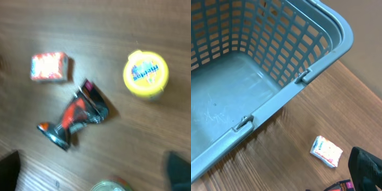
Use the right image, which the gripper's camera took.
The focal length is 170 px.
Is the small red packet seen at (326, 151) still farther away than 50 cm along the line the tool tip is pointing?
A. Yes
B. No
B
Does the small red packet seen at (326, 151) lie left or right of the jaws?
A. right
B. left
A
